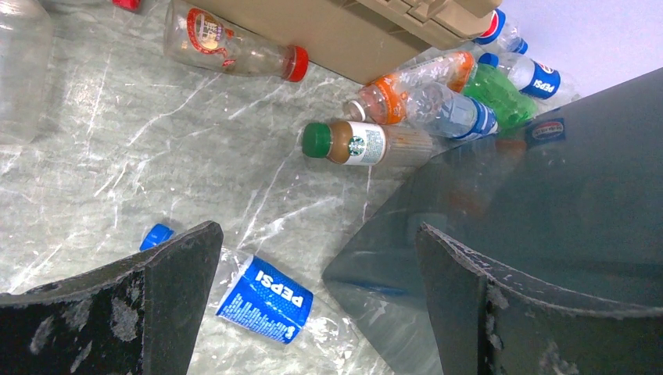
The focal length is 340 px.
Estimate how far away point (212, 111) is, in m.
0.37
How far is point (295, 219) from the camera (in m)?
0.40
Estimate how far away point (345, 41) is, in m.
0.37
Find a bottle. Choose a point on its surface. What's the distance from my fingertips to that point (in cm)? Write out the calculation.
Where the fingertips would meet: pixel (316, 229), depth ≈ 14.9 cm
Bottle: pixel (206, 43), depth ≈ 31.7 cm
Forward = object depth - fingertip depth = 31.7 - 14.9 = 16.8 cm
Right of the fingertips ≈ -11.2 cm
Down from the fingertips ≈ -15.6 cm
Total distance = sqrt(forward^2 + right^2 + down^2) = sqrt(16.8^2 + (-11.2)^2 + (-15.6)^2) = 25.5 cm
